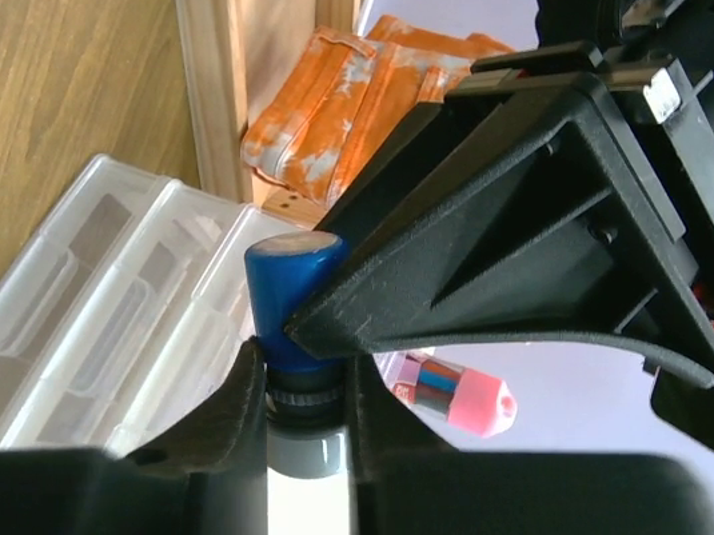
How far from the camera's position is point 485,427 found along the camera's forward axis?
1.174 feet

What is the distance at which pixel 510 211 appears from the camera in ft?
0.43

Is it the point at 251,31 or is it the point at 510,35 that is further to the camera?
the point at 510,35

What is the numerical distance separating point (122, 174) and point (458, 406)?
0.961 feet

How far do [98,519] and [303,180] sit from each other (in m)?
0.41

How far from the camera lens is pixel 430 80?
1.591 feet

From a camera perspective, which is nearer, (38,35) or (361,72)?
(38,35)

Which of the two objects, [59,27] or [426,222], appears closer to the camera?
[426,222]

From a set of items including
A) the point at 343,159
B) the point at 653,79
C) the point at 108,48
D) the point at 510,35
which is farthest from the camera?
the point at 510,35

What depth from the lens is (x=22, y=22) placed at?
302 mm

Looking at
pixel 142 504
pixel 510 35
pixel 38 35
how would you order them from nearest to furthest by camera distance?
1. pixel 142 504
2. pixel 38 35
3. pixel 510 35

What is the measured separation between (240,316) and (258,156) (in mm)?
189

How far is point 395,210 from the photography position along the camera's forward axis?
12.7cm

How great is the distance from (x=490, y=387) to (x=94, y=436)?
0.26m

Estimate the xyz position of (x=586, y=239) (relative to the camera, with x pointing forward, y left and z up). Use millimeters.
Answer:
(138, -60, 7)

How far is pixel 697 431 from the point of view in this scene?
0.616 ft

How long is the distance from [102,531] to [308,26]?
0.62m

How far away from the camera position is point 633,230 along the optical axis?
0.416 feet

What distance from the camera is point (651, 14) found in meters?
0.16

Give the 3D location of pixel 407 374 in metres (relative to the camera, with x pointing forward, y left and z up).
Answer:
(0.376, -0.036, -0.077)

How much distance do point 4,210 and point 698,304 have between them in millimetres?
372

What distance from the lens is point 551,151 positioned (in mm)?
124

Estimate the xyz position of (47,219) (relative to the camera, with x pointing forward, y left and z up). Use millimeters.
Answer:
(357, 217, 34)
